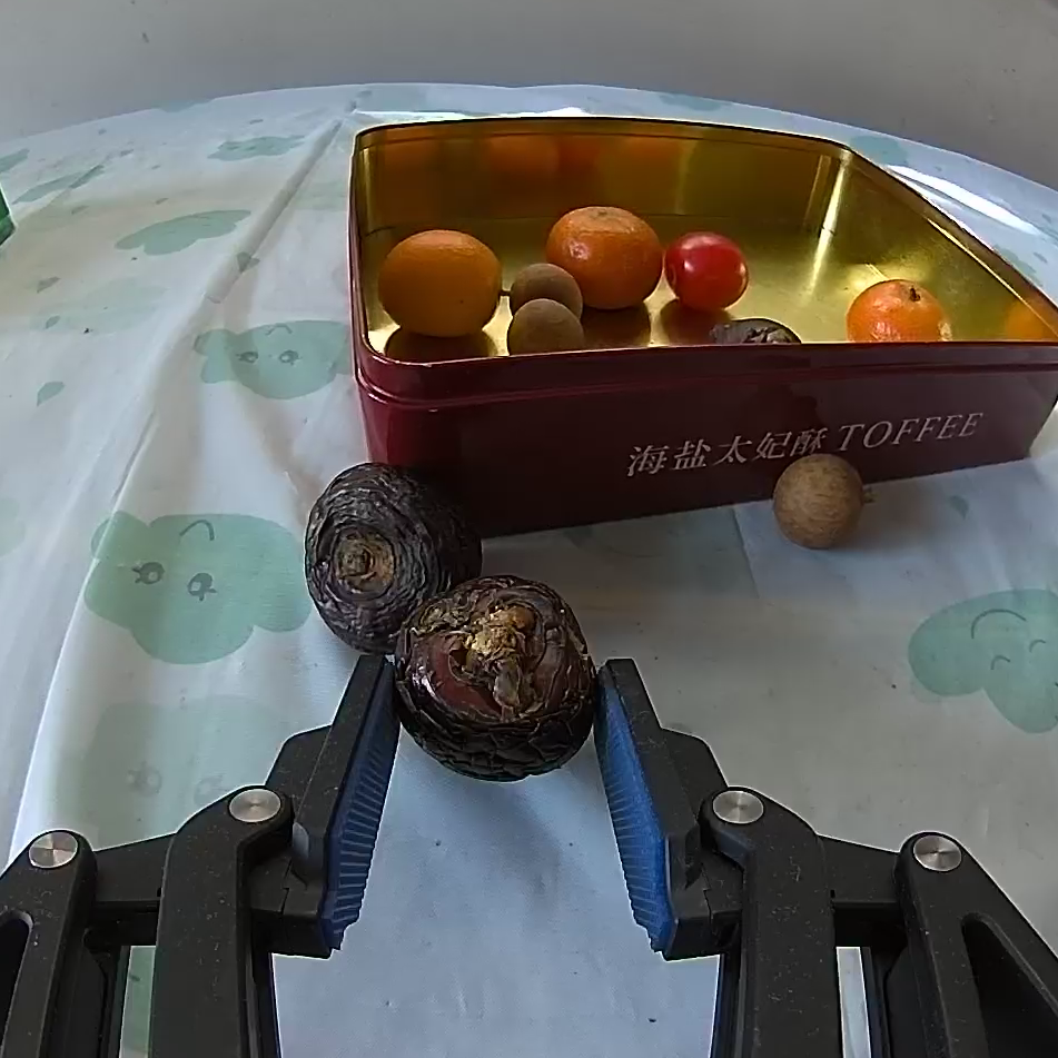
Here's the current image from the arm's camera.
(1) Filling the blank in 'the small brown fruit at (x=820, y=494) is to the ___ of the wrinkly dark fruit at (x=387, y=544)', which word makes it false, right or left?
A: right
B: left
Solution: B
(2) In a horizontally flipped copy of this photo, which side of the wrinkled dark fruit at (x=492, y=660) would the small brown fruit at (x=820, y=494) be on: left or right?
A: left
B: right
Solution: A
